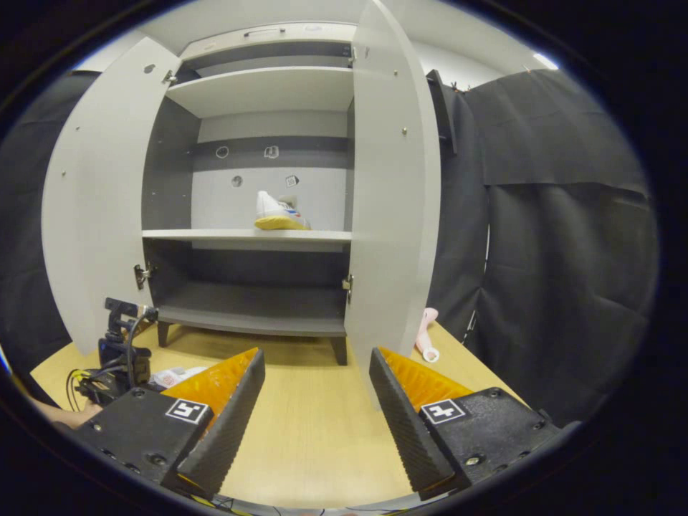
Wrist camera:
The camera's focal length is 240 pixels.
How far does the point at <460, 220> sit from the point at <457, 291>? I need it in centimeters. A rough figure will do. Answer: 39 cm
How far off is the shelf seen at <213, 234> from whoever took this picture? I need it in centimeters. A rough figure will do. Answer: 38 cm
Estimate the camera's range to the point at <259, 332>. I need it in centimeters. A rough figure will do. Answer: 40 cm
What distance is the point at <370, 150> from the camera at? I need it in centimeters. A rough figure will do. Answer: 30 cm
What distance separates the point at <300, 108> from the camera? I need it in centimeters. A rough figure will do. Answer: 57 cm
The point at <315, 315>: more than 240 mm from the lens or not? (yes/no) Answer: yes
